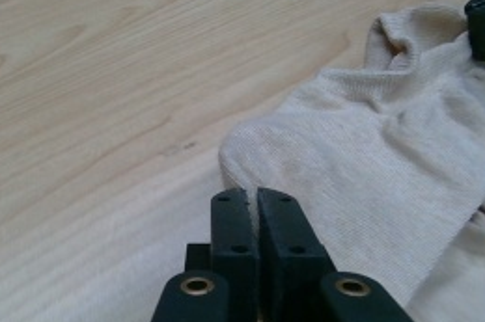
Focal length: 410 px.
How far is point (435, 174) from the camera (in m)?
0.147
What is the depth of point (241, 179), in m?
0.140
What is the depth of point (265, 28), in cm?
25.2
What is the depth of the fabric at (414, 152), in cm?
16.2
